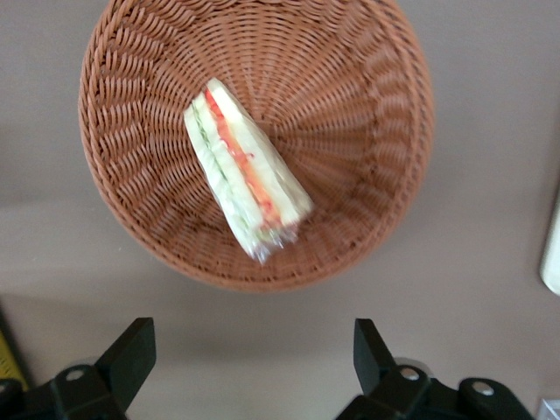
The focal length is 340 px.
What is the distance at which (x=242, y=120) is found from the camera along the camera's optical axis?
265 mm

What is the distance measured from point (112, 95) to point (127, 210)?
100 millimetres

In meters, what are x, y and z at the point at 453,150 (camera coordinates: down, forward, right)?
(-0.064, 0.335, 0.170)

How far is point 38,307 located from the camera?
0.418 m

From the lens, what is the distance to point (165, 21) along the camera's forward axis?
10.87 inches

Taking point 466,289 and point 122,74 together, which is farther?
point 466,289

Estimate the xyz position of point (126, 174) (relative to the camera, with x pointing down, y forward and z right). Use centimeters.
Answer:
(-3.7, 31.4, -14.5)

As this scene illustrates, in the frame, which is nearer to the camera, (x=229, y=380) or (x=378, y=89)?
(x=378, y=89)

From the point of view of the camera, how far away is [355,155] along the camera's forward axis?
32.9 cm

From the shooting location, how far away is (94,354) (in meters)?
0.447

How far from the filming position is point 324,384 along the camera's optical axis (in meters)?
0.461

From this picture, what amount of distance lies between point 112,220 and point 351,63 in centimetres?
29.3

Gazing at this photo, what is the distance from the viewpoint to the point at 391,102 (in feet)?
0.950

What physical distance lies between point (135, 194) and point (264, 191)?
0.491 feet

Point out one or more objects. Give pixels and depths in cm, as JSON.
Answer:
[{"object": "basket", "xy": [349, 141], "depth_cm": 32.3}, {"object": "sandwich", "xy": [246, 181], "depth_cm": 24.8}]

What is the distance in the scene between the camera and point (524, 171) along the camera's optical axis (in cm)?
34.2

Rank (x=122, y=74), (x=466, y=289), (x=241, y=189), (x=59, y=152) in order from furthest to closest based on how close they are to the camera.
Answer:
1. (x=466, y=289)
2. (x=59, y=152)
3. (x=122, y=74)
4. (x=241, y=189)

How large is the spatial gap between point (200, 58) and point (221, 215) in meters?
0.150
